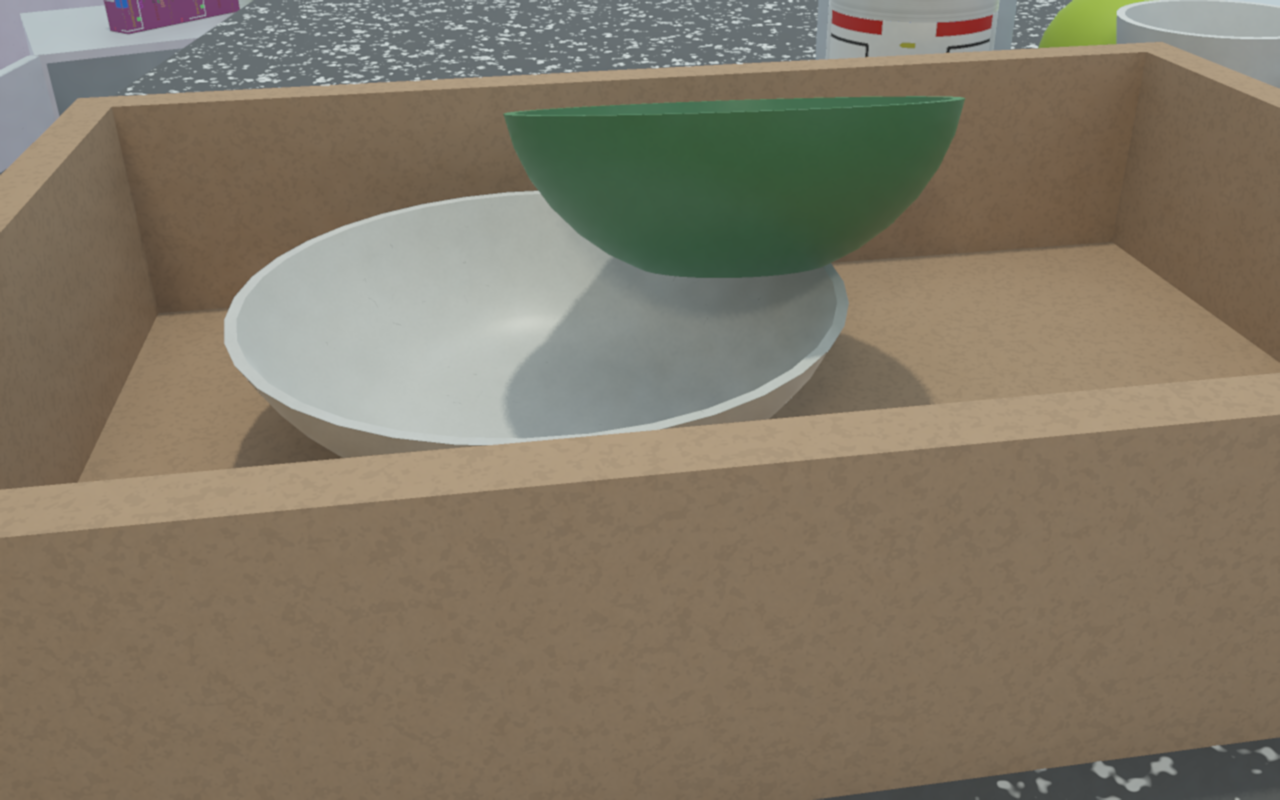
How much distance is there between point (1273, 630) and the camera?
0.725ft

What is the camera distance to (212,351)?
0.388m

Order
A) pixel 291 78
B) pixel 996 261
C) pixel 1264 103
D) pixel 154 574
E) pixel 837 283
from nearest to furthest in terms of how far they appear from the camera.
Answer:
pixel 154 574 → pixel 837 283 → pixel 1264 103 → pixel 996 261 → pixel 291 78

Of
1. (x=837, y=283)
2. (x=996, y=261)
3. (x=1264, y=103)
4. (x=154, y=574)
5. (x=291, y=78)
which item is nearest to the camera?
(x=154, y=574)

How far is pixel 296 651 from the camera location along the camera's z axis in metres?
0.189

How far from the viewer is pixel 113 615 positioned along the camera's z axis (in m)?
0.181

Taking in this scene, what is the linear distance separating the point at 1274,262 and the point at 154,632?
1.102 feet

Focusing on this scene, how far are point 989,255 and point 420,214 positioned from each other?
0.699 ft

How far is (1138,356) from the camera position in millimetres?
375

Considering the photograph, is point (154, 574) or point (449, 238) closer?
point (154, 574)

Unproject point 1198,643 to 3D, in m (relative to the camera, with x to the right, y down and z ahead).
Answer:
(0.103, 0.045, 0.220)

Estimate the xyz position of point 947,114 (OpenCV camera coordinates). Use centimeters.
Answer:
(7.4, -6.9, 28.7)

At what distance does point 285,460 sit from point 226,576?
0.497 ft

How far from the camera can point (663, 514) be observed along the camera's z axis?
18.7 cm

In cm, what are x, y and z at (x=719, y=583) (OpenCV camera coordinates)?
(1.3, 3.0, 19.6)

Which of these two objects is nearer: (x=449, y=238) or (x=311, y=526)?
(x=311, y=526)

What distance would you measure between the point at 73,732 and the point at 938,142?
0.223 m

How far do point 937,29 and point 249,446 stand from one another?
0.281m

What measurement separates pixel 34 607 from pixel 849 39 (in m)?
0.360

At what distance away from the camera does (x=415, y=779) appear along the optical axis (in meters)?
0.206

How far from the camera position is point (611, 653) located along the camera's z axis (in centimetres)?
19.9

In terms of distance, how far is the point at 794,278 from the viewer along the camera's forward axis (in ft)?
1.136
